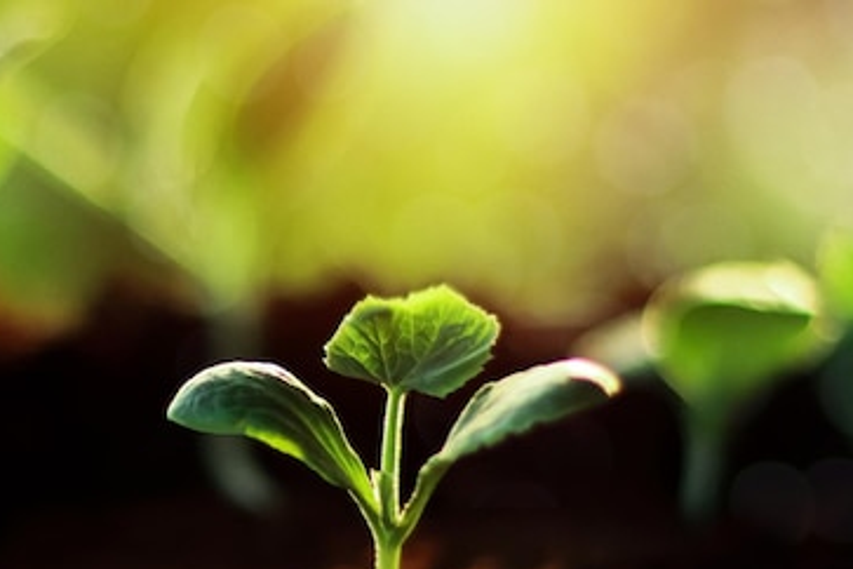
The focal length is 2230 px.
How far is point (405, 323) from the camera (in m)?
0.353
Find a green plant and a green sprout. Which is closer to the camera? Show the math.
Green plant: pixel (851, 356), depth ≈ 48.0 cm
Green sprout: pixel (398, 365), depth ≈ 35.7 cm
Compare the depths: 35.7 < 48.0
Answer: green sprout
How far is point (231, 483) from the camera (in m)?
0.507
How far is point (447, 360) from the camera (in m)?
0.356
